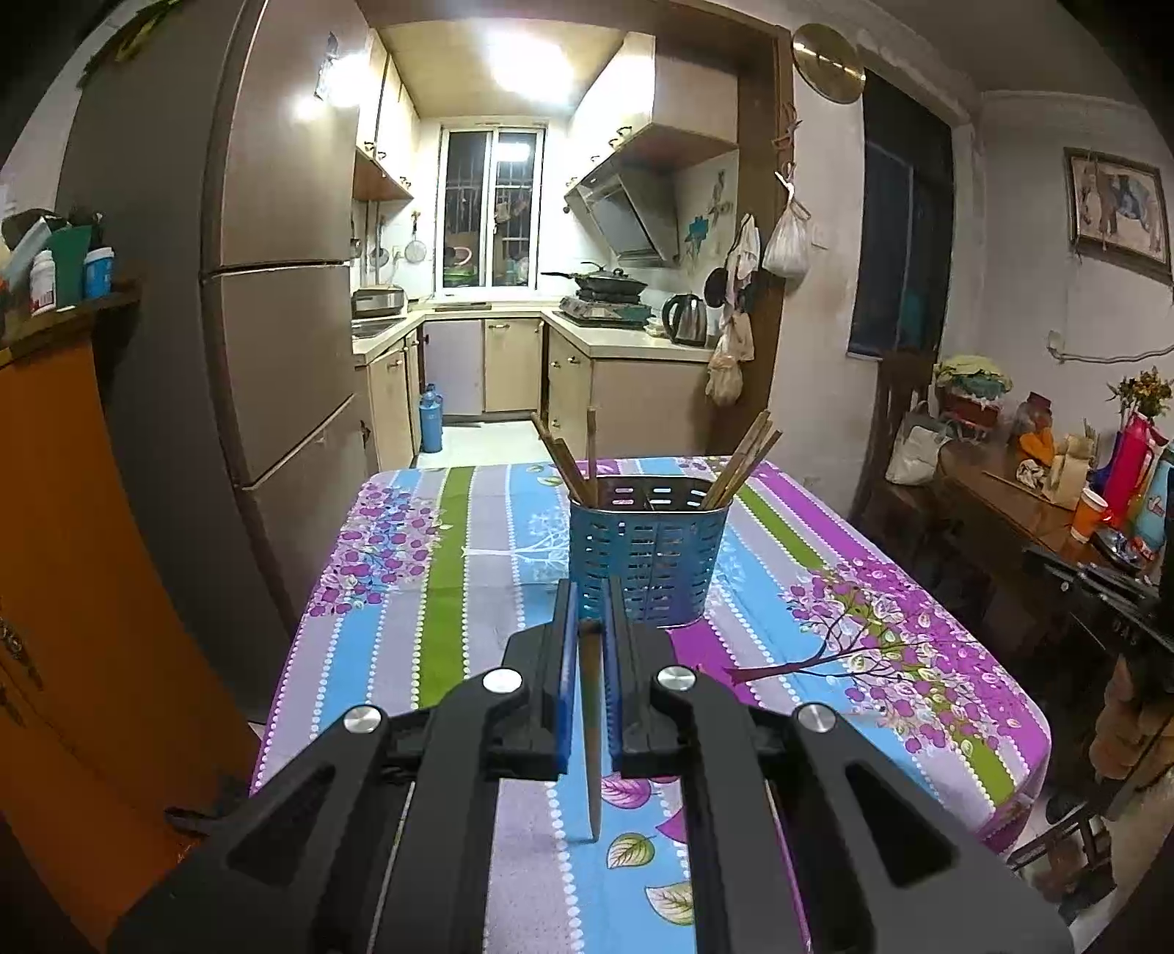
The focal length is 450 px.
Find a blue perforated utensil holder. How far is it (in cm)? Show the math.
Pixel: (650, 534)
Edge pixels: (570, 549), (718, 551)
Size in the image = sqrt((718 - 570)^2 + (551 - 549)^2) = 148 px
True size ≈ 14.1 cm
Distance = focal length * true size / size in the image = 450 * 14.1 / 148 = 42.9 cm
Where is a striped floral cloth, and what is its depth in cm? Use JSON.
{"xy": [446, 561], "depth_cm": 52.6}
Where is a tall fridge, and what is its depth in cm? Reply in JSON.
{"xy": [230, 508], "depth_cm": 59.1}
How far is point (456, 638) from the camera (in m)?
0.416
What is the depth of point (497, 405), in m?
3.059
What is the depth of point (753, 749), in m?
0.058
